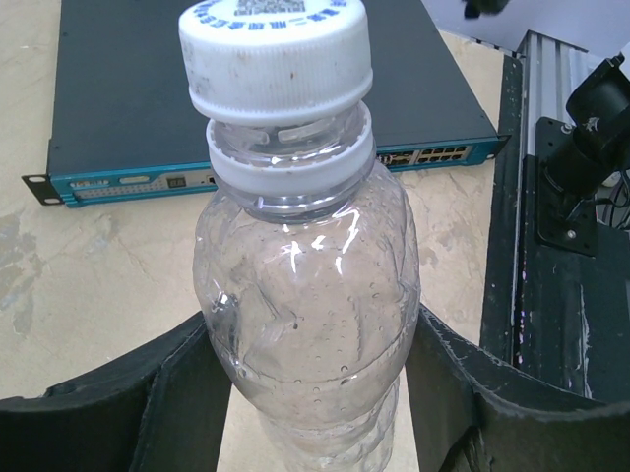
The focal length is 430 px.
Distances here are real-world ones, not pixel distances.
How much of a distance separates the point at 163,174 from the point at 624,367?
1.520ft

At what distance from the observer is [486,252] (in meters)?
0.434

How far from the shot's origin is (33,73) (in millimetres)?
483

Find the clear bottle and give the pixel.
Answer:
(309, 285)

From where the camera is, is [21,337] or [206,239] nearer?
[206,239]

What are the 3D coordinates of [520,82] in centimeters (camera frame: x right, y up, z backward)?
(29.7, 22.3, -59.3)

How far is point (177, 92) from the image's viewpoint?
435mm

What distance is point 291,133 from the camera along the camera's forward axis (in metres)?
0.071

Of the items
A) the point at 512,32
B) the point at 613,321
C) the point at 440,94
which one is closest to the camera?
the point at 613,321

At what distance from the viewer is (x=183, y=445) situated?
0.095 metres

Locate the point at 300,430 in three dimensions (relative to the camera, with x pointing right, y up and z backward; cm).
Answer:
(-0.4, -5.4, -11.7)

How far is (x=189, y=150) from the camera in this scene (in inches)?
15.76

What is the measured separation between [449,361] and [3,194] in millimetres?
448

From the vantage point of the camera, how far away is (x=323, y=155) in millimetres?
75

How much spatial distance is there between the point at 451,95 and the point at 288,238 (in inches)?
18.32

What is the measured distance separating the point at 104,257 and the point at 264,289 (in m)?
0.342

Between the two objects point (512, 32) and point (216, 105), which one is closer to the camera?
point (216, 105)

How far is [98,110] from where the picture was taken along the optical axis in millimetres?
412
